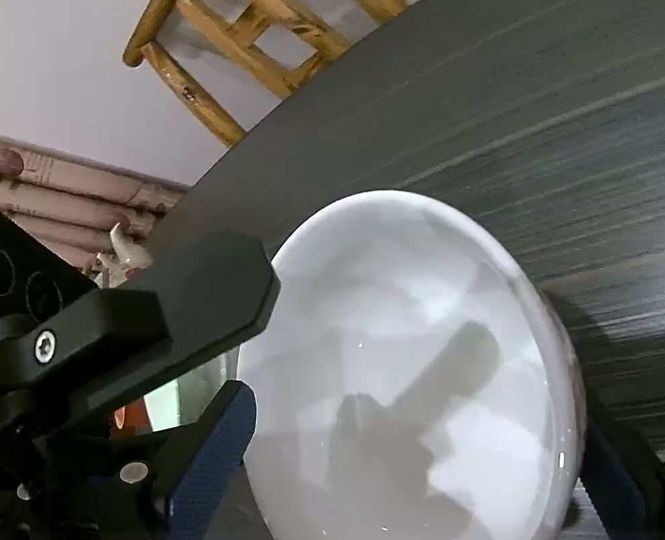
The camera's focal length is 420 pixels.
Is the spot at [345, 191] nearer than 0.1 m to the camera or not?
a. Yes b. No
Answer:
b. No
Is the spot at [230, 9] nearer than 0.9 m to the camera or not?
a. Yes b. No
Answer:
a. Yes
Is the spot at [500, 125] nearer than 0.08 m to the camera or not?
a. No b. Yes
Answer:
a. No
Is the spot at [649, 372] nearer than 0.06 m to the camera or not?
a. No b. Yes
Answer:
a. No
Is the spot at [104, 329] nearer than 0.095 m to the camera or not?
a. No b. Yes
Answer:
b. Yes
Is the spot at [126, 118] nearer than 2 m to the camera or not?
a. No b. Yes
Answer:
b. Yes
